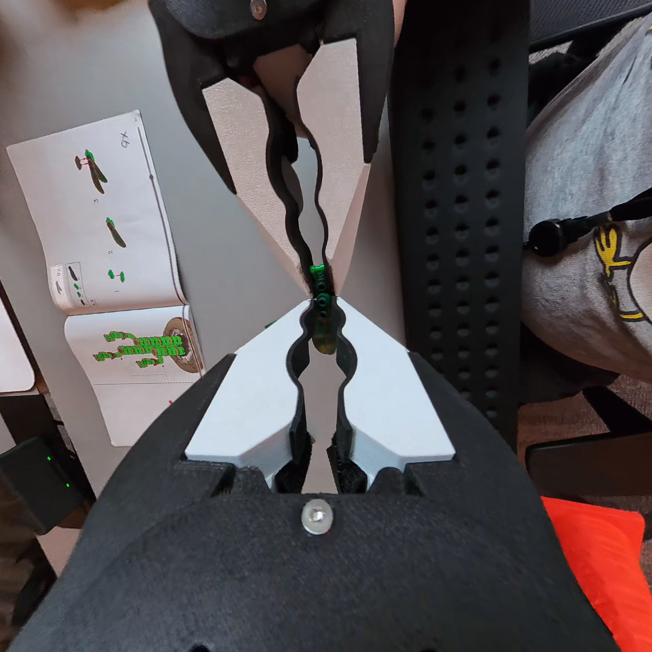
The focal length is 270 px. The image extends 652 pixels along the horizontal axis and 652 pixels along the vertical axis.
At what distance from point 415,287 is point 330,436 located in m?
0.20

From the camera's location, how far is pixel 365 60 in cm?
10.3

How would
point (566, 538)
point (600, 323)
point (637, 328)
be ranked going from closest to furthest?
point (637, 328) → point (600, 323) → point (566, 538)

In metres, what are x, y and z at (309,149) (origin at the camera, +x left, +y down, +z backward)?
(0.015, -0.163, -0.252)

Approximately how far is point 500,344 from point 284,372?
235 millimetres

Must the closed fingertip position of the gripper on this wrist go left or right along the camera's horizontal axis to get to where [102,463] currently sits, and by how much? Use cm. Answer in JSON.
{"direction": "left", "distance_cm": 33.8}

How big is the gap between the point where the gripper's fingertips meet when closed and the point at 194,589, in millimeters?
125

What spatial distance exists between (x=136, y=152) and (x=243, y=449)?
0.34 meters

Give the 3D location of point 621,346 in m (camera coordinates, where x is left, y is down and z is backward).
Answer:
(-0.259, 0.018, -0.240)

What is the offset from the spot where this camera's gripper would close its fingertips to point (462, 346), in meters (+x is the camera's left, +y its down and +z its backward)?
(-0.128, 0.033, -0.102)

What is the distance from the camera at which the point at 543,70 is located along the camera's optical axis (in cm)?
33.0

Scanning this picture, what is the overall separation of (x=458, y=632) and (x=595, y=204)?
0.939ft

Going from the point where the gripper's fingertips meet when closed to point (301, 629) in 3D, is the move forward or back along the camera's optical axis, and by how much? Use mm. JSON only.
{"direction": "back", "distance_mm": 114}

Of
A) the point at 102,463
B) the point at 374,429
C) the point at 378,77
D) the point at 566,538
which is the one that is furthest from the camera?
the point at 566,538

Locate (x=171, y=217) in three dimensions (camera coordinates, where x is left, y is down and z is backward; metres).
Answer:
(0.164, -0.116, -0.291)

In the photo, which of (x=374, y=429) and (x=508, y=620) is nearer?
(x=508, y=620)

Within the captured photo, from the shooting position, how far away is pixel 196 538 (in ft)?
0.16

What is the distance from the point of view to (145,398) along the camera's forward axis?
0.36 metres

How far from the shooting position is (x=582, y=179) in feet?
0.71

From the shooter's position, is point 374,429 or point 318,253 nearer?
point 374,429

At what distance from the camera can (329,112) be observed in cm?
11.1

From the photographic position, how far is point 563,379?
376 millimetres

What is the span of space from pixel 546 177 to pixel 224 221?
0.30m

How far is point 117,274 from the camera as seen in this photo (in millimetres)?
315

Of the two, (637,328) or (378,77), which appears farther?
(637,328)

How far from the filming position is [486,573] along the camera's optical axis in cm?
4.3
